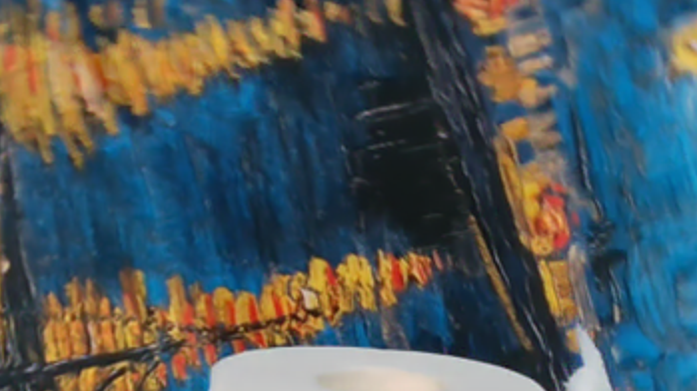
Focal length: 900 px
> Distance from the point at <454, 268> to the point at <624, 152>? Measure in mm. Just the number.
87
> Would you say the point at <660, 190> lies more than 500 millimeters from where the camera is?
no
> How far is the point at <132, 274> from me, looking through this camera? Measure in mm. Just the number.
381
> please estimate depth for the point at <454, 268>
Measure in mm. Just the number.
381
> Estimate how far from the lens the point at <454, 150> is. Measure in mm. Just the number.
384
> What depth does the camera see the point at <624, 152> at? Measure in mm. Just the number.
383
> Let me know the depth of the point at <556, 240>. Measure in mm. Just the number.
382
